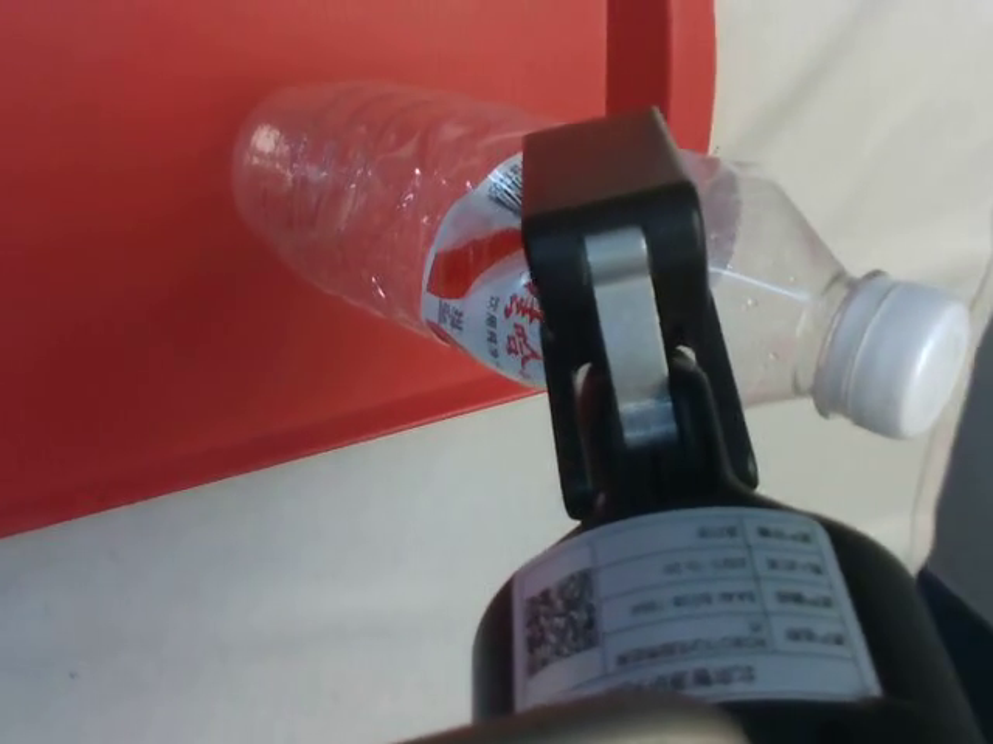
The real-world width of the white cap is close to 37 mm.
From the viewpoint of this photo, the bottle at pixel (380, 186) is 281 mm away.
